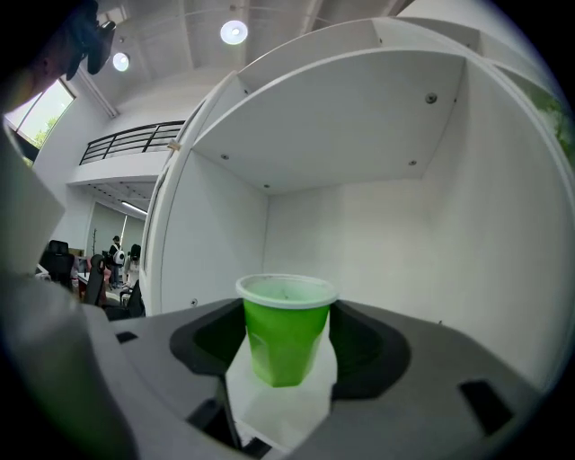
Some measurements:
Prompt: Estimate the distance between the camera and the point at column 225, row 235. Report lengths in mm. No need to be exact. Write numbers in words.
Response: two hundred sixty-five millimetres

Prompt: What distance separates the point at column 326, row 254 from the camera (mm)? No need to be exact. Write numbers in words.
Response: two hundred eighty-six millimetres

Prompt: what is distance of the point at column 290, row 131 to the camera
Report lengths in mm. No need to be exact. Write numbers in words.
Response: one hundred sixty-eight millimetres

